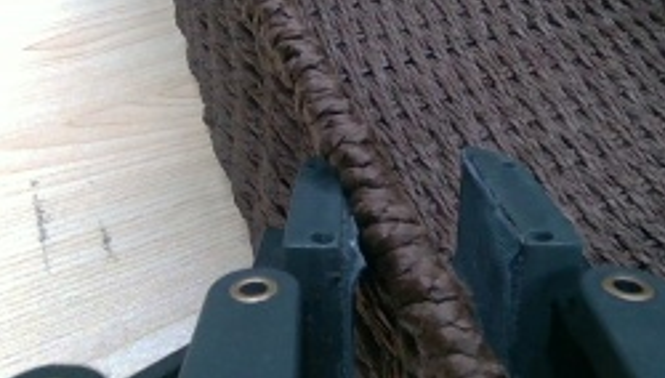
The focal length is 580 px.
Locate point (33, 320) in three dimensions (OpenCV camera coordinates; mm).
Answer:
(-101, 44, 198)

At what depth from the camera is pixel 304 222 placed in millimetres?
81

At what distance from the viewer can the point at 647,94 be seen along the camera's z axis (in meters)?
0.25

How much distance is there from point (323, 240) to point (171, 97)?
20.2 centimetres

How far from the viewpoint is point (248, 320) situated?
6.6 cm

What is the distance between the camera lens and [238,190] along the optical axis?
0.704 ft

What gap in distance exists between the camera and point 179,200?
0.749 ft

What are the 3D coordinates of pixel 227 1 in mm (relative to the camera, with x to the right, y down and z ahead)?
(-29, -53, 160)

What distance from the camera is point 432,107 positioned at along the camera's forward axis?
240 mm

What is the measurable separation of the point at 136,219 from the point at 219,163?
1.54 inches

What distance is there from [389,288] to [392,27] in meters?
0.21

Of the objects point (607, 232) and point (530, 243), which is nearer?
point (530, 243)

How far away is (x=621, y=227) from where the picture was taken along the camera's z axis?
8.35 inches

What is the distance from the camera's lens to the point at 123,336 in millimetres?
196

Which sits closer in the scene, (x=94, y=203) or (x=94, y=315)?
(x=94, y=315)

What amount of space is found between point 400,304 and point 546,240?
0.071 ft

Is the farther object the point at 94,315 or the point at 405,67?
the point at 405,67
